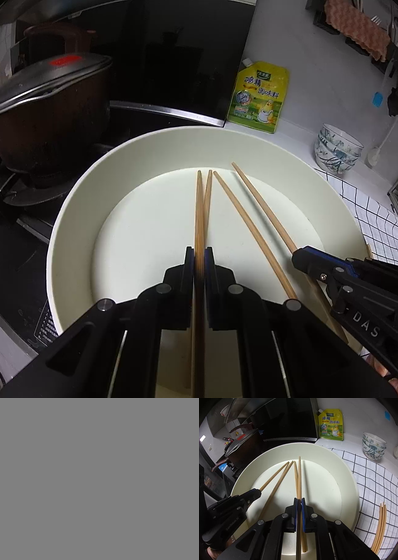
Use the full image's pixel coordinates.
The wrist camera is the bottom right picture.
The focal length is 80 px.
The distance between the lens and point (322, 437) is 0.346 meters.
The distance between the lens and point (289, 428) is 0.360 meters.
The distance between the lens and point (267, 433) is 0.471 meters.
